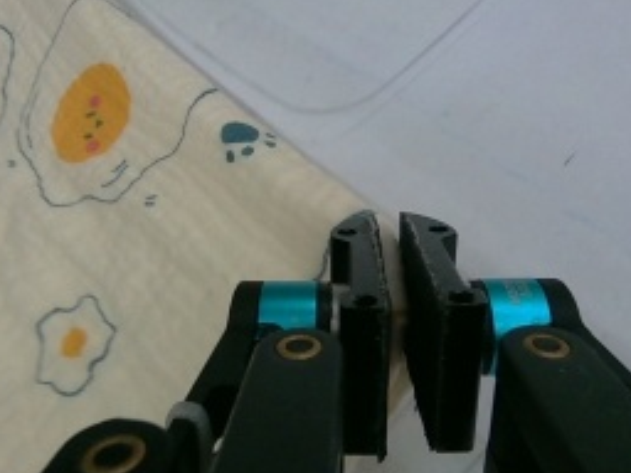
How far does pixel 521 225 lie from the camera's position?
140mm

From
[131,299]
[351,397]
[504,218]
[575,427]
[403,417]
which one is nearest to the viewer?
[575,427]

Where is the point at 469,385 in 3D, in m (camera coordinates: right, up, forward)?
(0.023, -0.022, 0.079)

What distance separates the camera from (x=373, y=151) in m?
0.163

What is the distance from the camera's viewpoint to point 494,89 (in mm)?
160

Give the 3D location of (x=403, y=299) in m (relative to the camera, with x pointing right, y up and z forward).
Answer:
(0.016, -0.012, 0.098)

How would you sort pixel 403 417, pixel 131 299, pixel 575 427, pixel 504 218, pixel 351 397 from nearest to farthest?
1. pixel 575 427
2. pixel 351 397
3. pixel 403 417
4. pixel 504 218
5. pixel 131 299

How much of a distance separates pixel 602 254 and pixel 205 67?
147 mm

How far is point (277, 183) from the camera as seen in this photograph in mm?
146

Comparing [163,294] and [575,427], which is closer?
[575,427]

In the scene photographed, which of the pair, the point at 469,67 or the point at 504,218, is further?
the point at 469,67

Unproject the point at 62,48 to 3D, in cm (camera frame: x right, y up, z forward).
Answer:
(-10.1, 7.6, 21.8)

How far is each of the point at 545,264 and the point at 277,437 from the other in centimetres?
10.1

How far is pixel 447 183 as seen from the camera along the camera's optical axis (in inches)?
5.94

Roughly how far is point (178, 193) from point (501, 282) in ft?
0.372

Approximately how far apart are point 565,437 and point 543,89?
0.128 m

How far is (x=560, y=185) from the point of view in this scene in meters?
0.141

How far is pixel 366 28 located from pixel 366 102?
33 millimetres

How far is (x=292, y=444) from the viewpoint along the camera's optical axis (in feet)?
0.175

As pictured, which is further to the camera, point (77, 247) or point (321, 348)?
point (77, 247)

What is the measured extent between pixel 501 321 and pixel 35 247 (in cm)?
16.3

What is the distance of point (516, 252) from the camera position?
0.137 meters

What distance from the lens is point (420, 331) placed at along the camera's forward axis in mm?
88
